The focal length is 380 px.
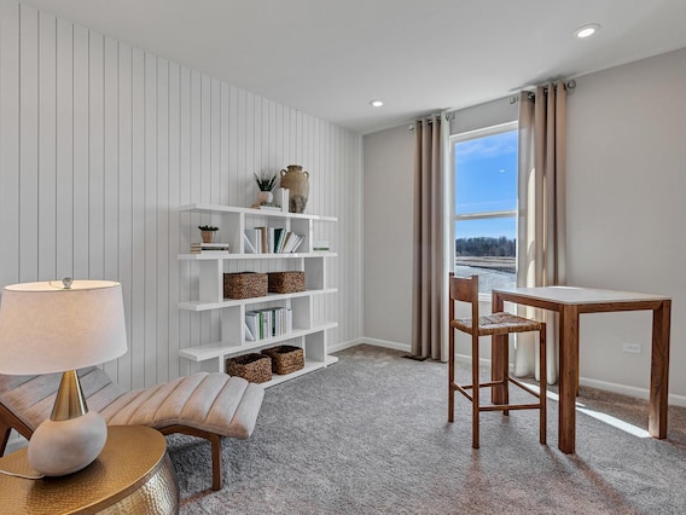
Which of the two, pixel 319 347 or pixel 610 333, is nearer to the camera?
pixel 610 333

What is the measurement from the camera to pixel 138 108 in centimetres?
267

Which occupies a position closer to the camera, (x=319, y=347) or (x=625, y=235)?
(x=625, y=235)

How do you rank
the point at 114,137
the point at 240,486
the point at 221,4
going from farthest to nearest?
the point at 114,137
the point at 221,4
the point at 240,486

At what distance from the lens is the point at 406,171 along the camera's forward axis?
413 cm

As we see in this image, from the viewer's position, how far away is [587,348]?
2.95m

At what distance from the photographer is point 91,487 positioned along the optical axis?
3.76ft

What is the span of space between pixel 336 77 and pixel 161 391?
2569 mm

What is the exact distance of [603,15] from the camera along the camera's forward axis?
7.22ft

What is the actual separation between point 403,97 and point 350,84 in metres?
0.56

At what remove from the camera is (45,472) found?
1.18 meters

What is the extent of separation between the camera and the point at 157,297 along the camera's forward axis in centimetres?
275

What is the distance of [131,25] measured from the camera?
2380mm

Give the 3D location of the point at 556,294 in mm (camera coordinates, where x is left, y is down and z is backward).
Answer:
(-1342, 231, -2324)

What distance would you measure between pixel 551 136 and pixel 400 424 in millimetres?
2542

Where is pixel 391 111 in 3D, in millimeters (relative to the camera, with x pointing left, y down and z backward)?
(-498, -1470, -3783)

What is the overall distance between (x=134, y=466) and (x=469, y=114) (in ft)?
12.3

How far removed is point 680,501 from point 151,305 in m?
3.13

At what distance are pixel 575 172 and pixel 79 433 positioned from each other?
11.4 feet

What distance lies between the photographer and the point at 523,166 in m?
3.22

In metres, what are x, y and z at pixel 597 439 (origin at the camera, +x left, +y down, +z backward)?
(-1.47, 1.05, -2.13)

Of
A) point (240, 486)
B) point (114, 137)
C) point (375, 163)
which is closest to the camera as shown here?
point (240, 486)
